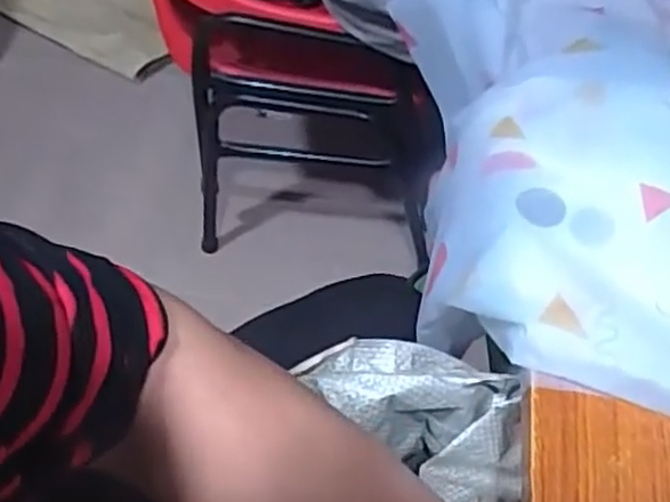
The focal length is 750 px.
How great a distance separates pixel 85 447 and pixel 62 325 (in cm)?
5.0

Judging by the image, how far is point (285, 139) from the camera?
104.2cm

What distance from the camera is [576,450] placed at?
380 millimetres

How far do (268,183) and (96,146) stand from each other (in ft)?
1.239

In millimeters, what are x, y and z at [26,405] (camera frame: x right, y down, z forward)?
(-103, 54, 269)

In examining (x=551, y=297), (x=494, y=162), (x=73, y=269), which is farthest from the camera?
(x=494, y=162)

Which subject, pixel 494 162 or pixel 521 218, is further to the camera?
pixel 494 162

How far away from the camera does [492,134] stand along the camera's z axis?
53.5cm

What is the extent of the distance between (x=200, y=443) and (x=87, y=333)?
0.065 metres

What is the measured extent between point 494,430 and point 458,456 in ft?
0.102

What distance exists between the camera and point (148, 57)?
1.445 meters

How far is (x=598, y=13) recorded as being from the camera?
0.589 m

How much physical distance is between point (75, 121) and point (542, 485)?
51.44 inches

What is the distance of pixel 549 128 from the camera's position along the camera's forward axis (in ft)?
1.681

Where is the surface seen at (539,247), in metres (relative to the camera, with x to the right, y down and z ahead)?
(0.125, -0.002, 0.450)

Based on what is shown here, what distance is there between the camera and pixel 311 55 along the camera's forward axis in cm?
94.3

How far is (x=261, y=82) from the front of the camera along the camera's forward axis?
991mm

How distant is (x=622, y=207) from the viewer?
0.452 metres

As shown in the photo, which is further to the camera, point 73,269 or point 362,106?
point 362,106

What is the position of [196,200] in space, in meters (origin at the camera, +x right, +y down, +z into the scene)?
(-0.239, -0.083, 1.437)

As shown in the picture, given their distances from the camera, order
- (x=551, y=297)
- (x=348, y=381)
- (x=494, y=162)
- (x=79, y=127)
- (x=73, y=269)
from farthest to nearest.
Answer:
(x=79, y=127), (x=494, y=162), (x=348, y=381), (x=551, y=297), (x=73, y=269)

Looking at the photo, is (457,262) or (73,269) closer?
(73,269)
